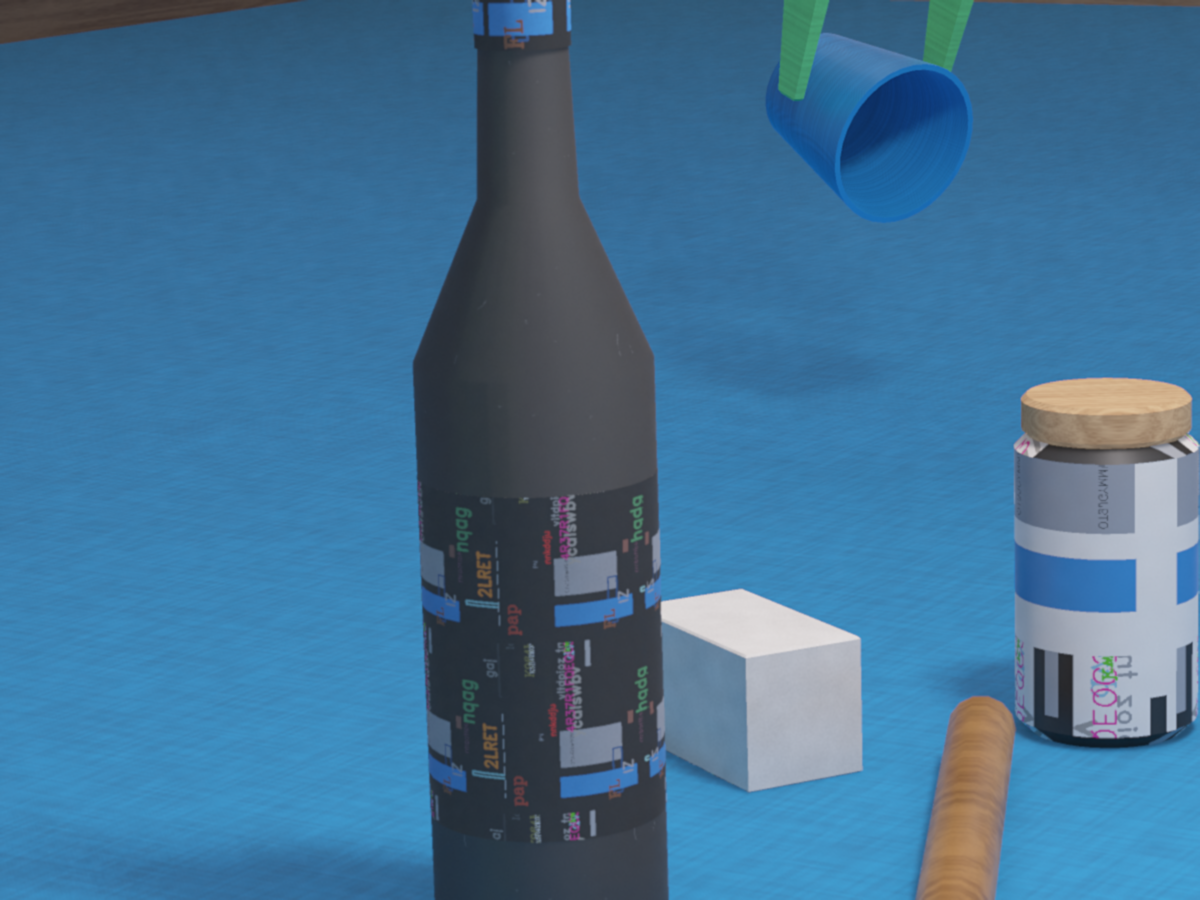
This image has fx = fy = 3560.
Q1. Figure out the depth difference between the cup near <886, 132> and the closer box near <760, 691>
A1. 0.60 m

Q2. Estimate the distance that separates the cup near <886, 132> and the spot at pixel <896, 181>.
A2. 0.03 m

Q3. From where this photo was taken, how far away is the jar near <1106, 562>?
A3. 1.31 m

Q4. Compute the norm of the vector from the box near <760, 691> to the jar near <1106, 562>.
A4. 0.14 m

